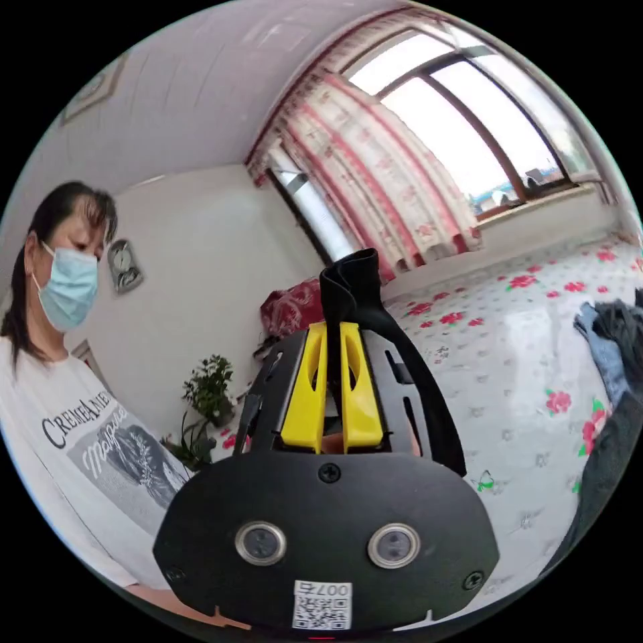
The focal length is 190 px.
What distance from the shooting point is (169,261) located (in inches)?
53.16

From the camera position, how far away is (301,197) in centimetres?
181.3

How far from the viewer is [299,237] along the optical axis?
2.236 meters

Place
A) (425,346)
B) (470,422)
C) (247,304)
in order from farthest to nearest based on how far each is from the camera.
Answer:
(247,304) → (425,346) → (470,422)

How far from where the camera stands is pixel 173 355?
1.300 m

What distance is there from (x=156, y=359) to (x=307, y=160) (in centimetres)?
241.6

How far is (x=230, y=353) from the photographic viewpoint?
62.52 inches

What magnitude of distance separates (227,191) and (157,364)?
6.733 ft

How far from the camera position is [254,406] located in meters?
0.070

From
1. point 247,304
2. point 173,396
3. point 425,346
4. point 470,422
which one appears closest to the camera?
point 470,422

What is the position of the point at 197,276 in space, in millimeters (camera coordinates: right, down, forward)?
(-1163, -481, 1504)

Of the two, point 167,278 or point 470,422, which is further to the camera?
point 167,278

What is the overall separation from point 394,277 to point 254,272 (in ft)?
4.637

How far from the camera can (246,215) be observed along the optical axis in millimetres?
1868

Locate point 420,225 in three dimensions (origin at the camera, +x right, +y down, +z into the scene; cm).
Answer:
(82.6, -86.0, 130.9)

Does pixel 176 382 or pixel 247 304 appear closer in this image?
pixel 176 382

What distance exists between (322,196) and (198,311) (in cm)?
167.5

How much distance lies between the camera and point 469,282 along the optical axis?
119.0 centimetres

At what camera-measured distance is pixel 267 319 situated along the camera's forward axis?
1.775 m

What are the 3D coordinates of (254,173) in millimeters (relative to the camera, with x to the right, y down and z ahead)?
(-901, -2088, 1927)

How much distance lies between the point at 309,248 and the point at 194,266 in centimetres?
139.0

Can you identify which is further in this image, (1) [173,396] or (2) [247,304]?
(2) [247,304]

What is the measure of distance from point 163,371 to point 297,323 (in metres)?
1.234
